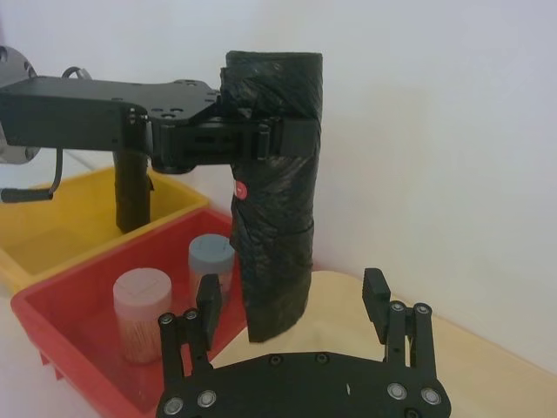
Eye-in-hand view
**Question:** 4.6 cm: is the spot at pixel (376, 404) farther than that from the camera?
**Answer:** Yes

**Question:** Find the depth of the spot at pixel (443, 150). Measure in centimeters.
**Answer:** 29.6 cm

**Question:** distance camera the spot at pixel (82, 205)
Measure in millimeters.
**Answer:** 491 mm

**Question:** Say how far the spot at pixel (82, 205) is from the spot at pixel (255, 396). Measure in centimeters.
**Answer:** 48.3 cm

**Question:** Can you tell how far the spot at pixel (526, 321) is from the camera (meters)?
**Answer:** 0.301 m

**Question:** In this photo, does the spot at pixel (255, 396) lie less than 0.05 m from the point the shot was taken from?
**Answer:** No

